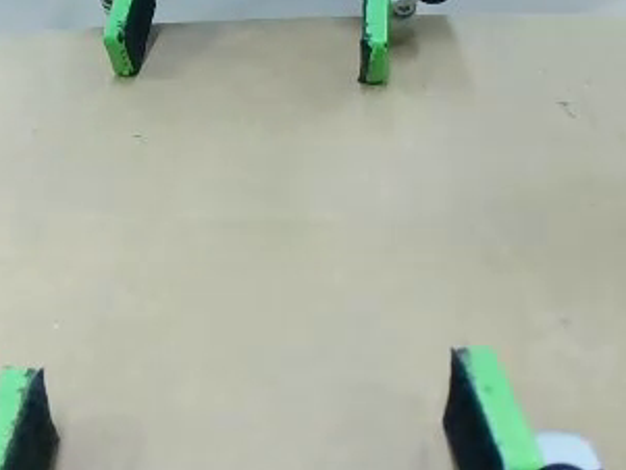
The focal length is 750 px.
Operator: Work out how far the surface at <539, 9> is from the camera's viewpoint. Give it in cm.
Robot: Roughly 52.9 cm.
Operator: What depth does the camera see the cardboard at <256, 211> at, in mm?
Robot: Close to 196 mm.
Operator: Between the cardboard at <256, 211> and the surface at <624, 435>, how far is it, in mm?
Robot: roughly 107 mm
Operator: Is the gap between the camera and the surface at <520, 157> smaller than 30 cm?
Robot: yes
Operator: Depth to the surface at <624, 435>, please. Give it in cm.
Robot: About 14.5 cm.
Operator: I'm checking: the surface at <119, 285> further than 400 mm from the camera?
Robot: no
